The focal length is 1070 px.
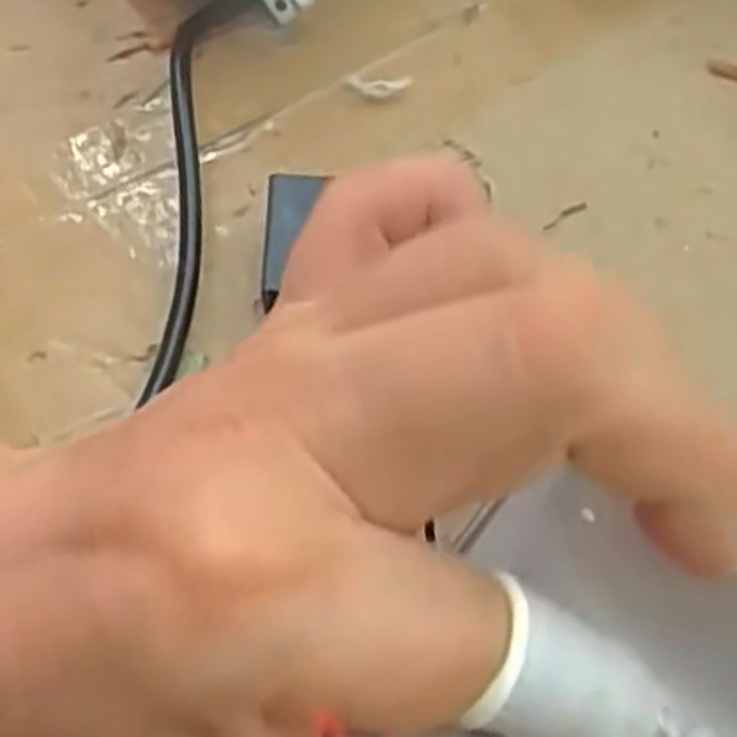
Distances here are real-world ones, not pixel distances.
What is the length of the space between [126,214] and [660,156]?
0.13 metres

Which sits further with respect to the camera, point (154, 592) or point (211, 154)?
point (211, 154)

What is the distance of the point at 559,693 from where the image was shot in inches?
5.30

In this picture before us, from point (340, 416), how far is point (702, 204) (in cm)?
15.1

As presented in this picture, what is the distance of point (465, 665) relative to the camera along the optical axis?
12.8 cm

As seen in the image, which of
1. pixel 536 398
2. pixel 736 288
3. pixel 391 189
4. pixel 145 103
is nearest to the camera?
pixel 536 398

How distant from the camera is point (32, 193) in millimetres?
254

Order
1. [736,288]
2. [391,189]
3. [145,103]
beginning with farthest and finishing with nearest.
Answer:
[145,103], [736,288], [391,189]

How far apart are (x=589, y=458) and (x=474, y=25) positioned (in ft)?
0.58

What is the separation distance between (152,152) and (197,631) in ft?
0.53

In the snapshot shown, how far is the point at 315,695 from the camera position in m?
0.13

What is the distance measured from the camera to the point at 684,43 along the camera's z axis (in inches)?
10.75

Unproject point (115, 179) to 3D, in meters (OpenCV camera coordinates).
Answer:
(-0.058, -0.044, 0.255)

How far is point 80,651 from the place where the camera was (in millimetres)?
133

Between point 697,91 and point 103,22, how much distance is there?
0.489 ft

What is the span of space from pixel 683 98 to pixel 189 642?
0.651 feet

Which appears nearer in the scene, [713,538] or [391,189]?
[713,538]

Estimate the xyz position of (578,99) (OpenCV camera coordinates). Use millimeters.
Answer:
(52, -66, 265)

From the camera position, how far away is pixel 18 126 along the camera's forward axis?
263 mm

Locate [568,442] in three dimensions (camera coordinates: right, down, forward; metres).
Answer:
(0.024, 0.009, 0.127)

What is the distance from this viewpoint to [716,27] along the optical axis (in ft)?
0.90

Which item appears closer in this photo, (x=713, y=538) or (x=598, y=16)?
(x=713, y=538)

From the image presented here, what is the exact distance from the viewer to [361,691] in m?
0.13
